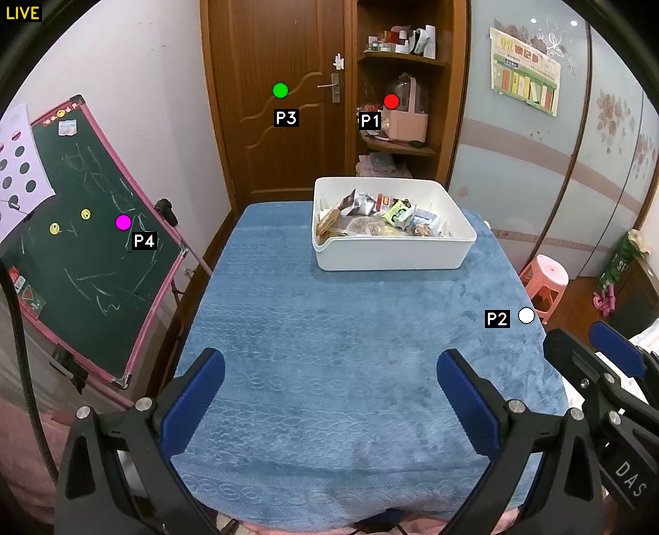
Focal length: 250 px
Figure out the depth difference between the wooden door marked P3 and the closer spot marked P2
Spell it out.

eighty centimetres

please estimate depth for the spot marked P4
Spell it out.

fifty-two centimetres

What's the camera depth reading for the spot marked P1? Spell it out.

ninety centimetres

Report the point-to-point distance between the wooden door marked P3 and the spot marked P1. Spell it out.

seventy-one centimetres

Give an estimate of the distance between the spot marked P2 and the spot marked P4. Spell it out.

ninety-nine centimetres

